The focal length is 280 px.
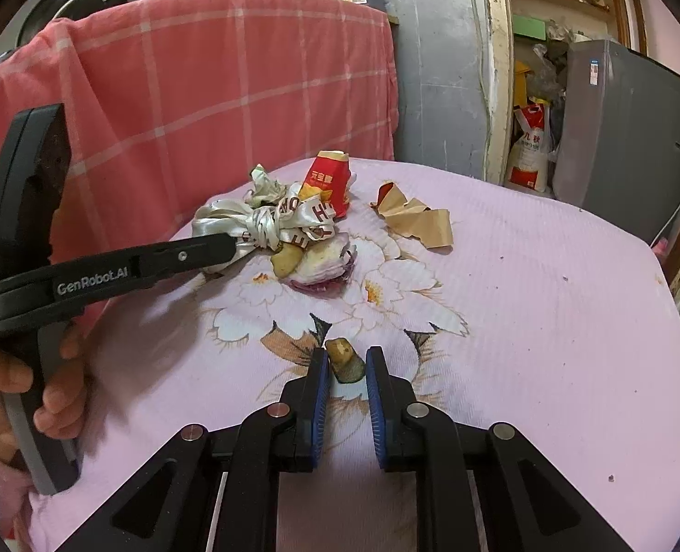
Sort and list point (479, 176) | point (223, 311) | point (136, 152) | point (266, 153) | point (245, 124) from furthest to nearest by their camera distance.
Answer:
point (479, 176) → point (266, 153) → point (245, 124) → point (136, 152) → point (223, 311)

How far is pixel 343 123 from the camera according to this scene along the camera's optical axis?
1.357 ft

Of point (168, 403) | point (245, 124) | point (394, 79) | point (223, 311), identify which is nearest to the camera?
point (168, 403)

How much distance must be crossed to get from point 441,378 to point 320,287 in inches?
3.22

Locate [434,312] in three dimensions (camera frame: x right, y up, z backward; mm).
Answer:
(45, -17, -131)

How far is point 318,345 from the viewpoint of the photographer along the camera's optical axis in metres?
0.129

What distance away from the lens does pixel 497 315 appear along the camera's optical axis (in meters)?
0.127

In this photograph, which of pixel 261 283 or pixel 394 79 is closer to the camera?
pixel 261 283

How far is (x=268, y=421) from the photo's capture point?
71mm

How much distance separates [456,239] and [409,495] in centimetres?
15.9

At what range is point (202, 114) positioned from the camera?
0.223 meters

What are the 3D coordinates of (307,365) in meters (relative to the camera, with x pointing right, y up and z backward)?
(-0.015, -0.040, -0.121)

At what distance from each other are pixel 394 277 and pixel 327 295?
0.038m

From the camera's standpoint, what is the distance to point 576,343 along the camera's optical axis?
0.341 ft

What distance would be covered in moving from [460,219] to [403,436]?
0.176 metres

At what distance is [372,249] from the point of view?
0.176 m

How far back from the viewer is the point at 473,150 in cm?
56.6

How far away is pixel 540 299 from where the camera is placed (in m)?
0.130

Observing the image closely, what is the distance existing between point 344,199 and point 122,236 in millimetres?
200

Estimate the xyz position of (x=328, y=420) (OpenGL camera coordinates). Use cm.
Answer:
(-0.4, -5.5, -9.9)

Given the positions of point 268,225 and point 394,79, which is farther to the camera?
point 394,79

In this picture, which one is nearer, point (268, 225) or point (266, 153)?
point (268, 225)
